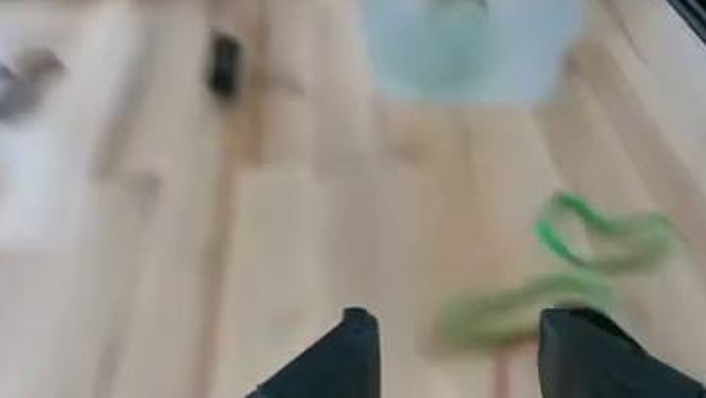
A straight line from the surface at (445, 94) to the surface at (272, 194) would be 0.133 m long.
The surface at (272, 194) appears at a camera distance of 0.349 m.
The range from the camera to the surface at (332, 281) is 0.299 m.
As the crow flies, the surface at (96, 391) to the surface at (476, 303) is 0.167 m.
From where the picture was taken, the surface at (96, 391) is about 0.268 m away.
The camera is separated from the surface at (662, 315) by 0.266 m.
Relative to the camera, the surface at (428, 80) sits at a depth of 0.396 m.
